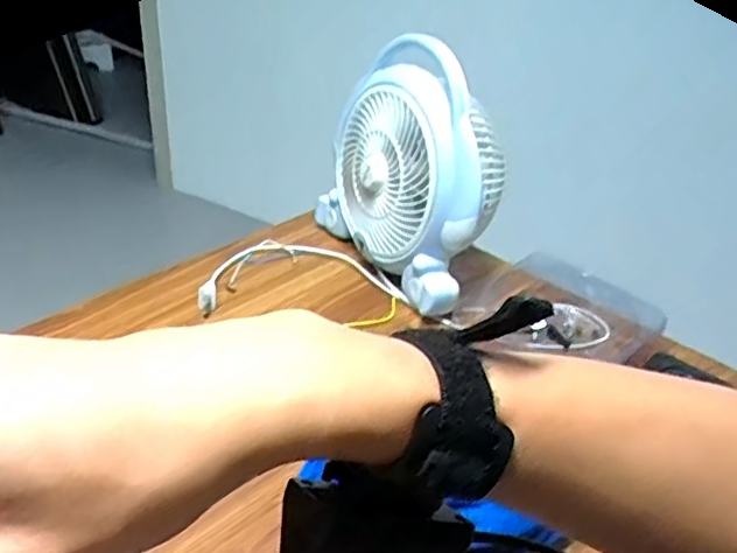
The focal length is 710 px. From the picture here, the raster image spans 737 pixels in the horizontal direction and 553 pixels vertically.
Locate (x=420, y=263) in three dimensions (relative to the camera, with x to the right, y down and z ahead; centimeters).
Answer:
(5.6, -1.5, 76.9)

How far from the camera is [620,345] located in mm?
782

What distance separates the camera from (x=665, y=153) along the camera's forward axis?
753 millimetres

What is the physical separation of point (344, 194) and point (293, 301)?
17.5 centimetres

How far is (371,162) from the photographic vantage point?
0.802 meters

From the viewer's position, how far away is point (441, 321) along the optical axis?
0.773 meters

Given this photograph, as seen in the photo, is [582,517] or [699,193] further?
[699,193]

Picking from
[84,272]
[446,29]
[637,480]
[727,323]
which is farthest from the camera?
[84,272]

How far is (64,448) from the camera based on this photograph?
0.181m

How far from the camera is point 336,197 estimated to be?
2.981 ft

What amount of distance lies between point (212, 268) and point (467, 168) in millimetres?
310

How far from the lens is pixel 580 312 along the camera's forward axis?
801 mm

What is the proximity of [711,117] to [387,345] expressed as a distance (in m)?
0.540

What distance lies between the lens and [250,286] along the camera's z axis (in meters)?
0.813

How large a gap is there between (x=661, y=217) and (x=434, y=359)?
60.7 cm

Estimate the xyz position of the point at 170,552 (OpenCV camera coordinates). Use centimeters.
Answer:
(-14.4, 20.0, 51.3)

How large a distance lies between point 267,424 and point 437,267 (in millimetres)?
575

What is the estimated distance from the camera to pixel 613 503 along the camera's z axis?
257 mm

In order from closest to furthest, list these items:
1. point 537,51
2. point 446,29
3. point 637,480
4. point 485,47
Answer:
point 637,480
point 537,51
point 485,47
point 446,29

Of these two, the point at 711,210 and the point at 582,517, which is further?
the point at 711,210

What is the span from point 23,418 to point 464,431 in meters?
0.127

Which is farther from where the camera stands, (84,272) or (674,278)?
(84,272)

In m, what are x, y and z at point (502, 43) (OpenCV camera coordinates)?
(0.252, -0.440, 1.335)
